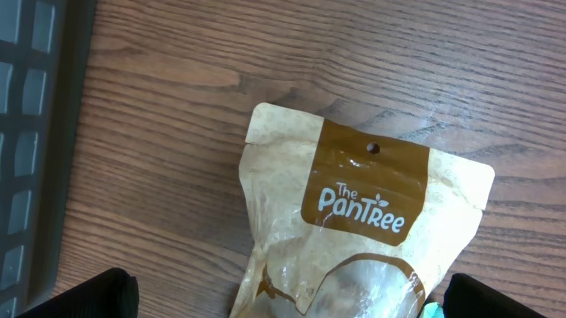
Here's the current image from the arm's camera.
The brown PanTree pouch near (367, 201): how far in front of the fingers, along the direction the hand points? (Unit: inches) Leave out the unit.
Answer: 3.4
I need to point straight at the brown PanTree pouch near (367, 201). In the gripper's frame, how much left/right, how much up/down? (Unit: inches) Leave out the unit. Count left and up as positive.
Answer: (-1.8, -0.9)
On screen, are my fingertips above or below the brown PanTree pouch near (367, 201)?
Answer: below
